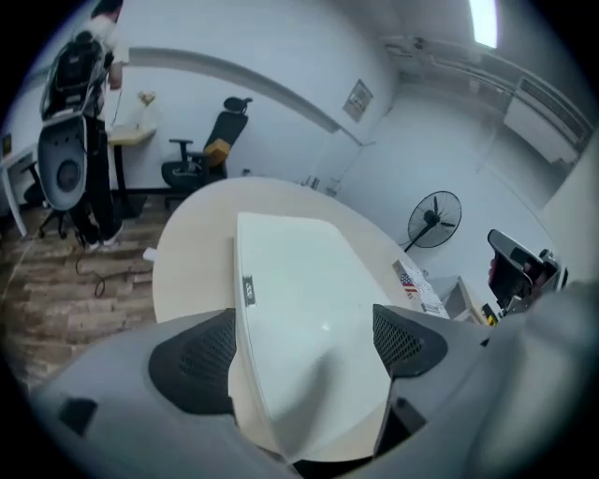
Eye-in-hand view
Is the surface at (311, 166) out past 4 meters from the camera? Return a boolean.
False

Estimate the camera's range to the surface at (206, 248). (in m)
0.235

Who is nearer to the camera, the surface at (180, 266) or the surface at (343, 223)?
surface at (180, 266)

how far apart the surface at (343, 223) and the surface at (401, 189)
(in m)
1.886

